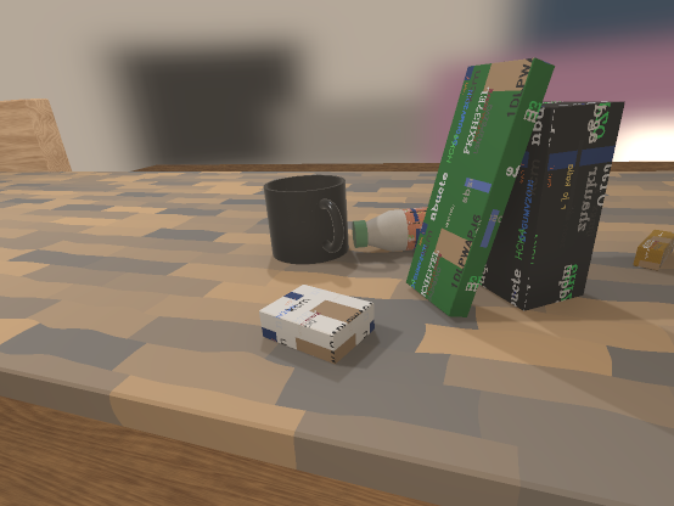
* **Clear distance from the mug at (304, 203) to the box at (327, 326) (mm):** 80 mm
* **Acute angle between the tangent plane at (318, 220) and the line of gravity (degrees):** 0°
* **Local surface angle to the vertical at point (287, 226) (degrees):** 0°
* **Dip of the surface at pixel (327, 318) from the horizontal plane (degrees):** 0°
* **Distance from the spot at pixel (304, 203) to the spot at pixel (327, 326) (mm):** 179 mm
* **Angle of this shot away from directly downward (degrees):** 69°
